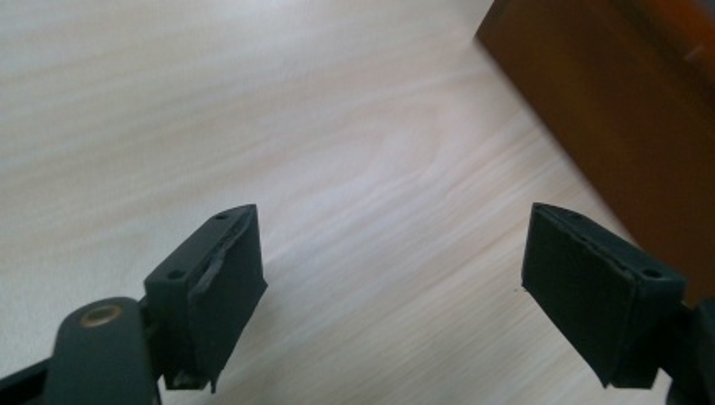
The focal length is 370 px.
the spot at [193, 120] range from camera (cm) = 13.9
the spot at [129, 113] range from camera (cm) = 13.6
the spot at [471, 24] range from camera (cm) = 18.7
